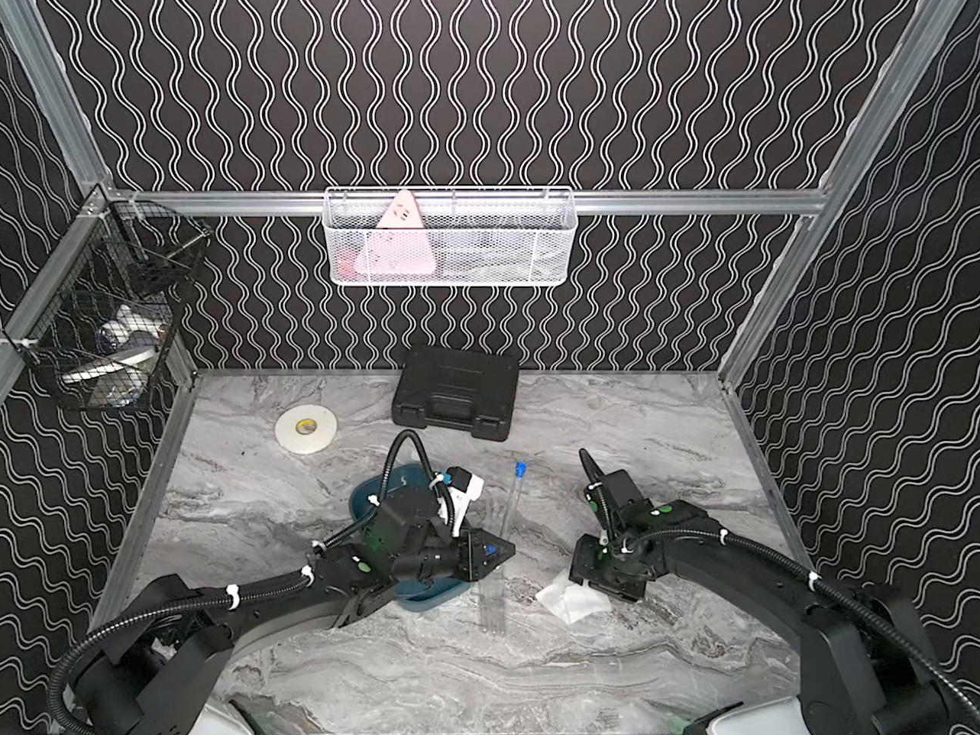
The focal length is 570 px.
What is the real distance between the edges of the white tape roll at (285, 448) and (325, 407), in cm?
11.5
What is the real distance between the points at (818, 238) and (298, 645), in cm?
110.3
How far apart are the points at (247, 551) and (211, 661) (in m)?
0.55
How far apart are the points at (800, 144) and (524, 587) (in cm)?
83.2
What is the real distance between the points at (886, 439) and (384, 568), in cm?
74.9
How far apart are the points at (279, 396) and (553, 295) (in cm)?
59.6
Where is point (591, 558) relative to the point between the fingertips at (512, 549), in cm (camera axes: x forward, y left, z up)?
1.4, -11.4, -1.6
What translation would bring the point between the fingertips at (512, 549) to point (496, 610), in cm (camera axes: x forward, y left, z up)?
10.2, 1.0, -11.8
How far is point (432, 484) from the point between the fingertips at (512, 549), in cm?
15.7
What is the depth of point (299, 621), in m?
0.56
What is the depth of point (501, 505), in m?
1.02
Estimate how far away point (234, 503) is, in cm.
103.3
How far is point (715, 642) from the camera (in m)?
0.87
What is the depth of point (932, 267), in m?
0.76
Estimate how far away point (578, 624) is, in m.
0.89
